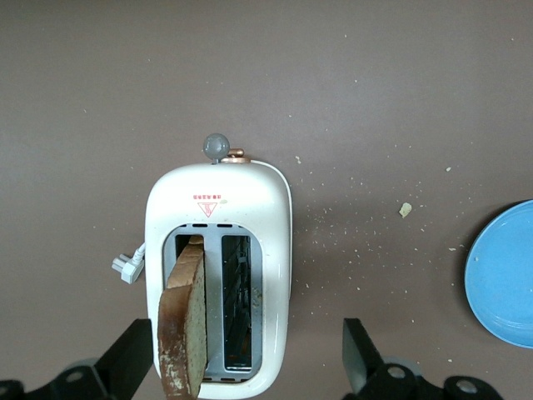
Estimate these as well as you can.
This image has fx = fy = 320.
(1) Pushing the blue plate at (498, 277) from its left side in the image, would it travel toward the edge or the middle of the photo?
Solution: the edge
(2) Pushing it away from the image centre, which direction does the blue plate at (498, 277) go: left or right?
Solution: right
